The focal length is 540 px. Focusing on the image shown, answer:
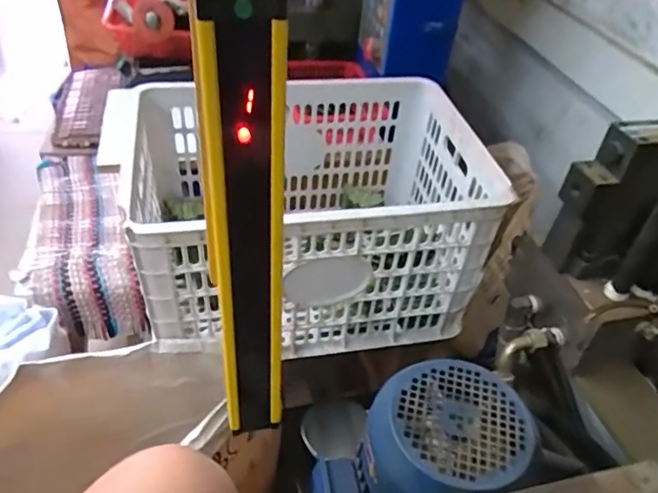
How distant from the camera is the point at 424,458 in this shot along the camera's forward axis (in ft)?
1.844

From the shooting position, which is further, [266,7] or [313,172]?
[313,172]

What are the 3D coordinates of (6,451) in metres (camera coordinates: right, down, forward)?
(-0.446, 0.284, 0.748)

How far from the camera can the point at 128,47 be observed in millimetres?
1160

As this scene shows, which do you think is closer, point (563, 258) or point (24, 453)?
point (563, 258)

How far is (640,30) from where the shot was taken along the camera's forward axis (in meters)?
0.995

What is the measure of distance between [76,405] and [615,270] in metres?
0.733

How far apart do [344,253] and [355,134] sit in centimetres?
33.4

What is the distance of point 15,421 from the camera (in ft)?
2.406

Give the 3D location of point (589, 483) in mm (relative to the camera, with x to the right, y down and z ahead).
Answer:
(176, 160, 366)

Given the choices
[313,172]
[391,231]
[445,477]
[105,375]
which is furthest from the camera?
[313,172]

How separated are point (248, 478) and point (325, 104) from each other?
58.6cm

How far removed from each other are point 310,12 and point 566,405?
91.2 cm

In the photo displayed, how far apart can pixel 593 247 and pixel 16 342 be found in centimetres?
81.5

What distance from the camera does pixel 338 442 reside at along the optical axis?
3.047 feet

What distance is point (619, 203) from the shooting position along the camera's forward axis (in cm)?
62.3

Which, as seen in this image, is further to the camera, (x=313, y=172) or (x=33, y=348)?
(x=313, y=172)

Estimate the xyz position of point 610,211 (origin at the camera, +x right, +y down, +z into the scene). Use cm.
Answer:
(32.8, -4.1, 63.0)

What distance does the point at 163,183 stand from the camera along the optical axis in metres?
0.954

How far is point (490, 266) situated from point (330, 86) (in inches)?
17.47

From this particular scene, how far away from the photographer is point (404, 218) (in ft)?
2.167

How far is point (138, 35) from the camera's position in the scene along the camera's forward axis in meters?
1.080

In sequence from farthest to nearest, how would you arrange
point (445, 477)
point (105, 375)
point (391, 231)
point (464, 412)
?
1. point (105, 375)
2. point (391, 231)
3. point (464, 412)
4. point (445, 477)
